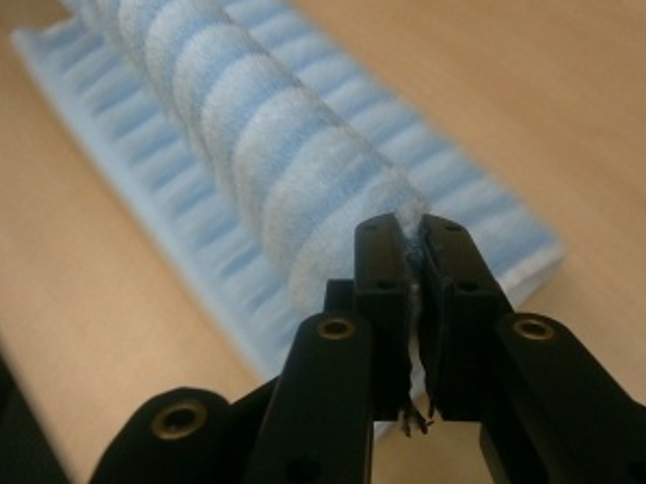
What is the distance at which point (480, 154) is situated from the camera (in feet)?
0.697

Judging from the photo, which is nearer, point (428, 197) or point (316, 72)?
point (428, 197)

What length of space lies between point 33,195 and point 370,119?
0.158m

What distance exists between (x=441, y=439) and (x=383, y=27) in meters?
0.206

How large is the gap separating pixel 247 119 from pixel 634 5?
236mm

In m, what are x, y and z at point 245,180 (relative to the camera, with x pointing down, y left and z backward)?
(-0.020, 0.025, -0.155)

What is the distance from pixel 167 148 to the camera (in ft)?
0.728

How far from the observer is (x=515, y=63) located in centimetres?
23.3

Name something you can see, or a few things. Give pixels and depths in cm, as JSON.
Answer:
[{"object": "towel", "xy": [260, 152], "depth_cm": 14.8}]

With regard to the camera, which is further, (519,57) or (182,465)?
(519,57)

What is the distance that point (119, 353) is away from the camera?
18.8cm

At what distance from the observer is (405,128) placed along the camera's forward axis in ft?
0.711

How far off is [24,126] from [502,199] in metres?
0.231

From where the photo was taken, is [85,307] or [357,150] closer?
[357,150]

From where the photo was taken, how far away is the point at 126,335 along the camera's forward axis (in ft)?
0.627

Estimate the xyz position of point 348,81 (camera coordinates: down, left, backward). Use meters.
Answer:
(-0.080, -0.013, -0.231)

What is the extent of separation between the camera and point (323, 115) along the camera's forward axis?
15.4 cm

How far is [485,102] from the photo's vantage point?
0.736 ft
